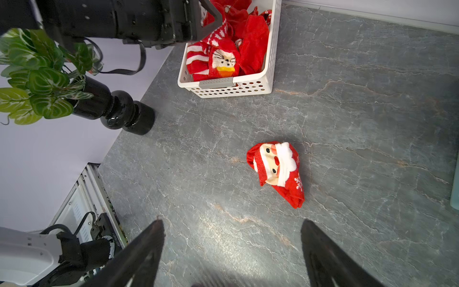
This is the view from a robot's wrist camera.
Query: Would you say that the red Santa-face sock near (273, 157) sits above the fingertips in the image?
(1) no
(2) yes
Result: (2)
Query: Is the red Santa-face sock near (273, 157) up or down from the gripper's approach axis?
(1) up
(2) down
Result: (2)
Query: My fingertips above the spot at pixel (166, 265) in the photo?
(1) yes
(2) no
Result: (1)
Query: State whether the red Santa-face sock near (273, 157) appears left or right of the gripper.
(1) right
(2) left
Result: (1)
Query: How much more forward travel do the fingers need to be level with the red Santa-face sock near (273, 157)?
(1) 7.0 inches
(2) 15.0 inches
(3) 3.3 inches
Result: (1)
